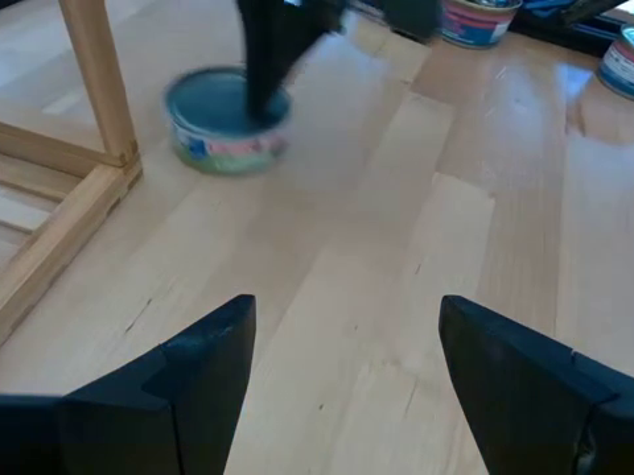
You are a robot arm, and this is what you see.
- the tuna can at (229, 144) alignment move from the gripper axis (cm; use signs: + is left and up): [5.4, 2.1]
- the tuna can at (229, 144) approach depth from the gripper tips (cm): 17.7
